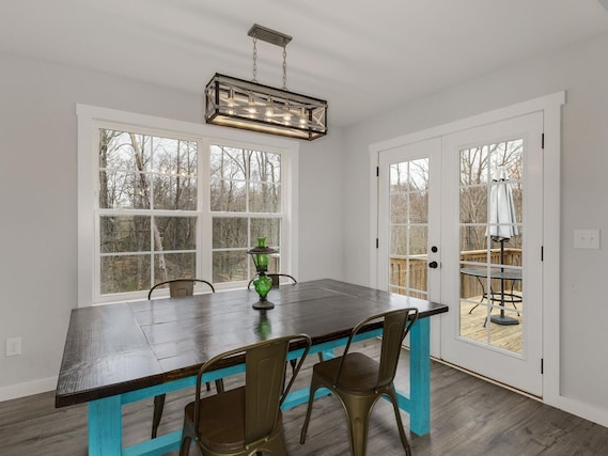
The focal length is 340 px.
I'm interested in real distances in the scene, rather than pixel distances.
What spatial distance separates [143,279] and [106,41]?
192 cm

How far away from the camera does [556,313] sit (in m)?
2.45

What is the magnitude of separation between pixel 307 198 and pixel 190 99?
63.2 inches

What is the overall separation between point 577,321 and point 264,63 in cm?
295

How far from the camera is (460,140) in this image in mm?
3078

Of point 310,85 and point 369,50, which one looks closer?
point 369,50

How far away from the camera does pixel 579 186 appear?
2.33 m

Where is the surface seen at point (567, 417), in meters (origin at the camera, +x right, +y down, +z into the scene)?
(1.78, 1.28, 2.31)

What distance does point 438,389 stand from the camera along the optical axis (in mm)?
2693

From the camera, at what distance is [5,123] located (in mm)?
2539

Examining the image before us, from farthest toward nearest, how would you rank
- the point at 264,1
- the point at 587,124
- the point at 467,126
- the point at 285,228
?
the point at 285,228 > the point at 467,126 > the point at 587,124 > the point at 264,1

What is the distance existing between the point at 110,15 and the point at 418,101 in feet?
8.80

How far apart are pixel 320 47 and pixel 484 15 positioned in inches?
41.2

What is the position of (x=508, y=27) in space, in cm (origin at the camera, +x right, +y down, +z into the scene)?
(131, -129, 220)

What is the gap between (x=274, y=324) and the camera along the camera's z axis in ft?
5.96

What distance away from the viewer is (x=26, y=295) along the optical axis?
261 centimetres

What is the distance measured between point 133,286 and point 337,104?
2.66 m

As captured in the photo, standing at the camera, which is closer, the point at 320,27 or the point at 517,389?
the point at 320,27

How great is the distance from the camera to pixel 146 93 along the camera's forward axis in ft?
9.95

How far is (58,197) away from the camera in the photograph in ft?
8.87

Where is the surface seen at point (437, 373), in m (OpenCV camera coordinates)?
(1.17, 1.27, 2.99)

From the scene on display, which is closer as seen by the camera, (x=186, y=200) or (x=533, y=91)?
(x=533, y=91)

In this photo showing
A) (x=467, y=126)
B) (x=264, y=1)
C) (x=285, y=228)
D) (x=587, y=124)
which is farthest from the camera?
(x=285, y=228)
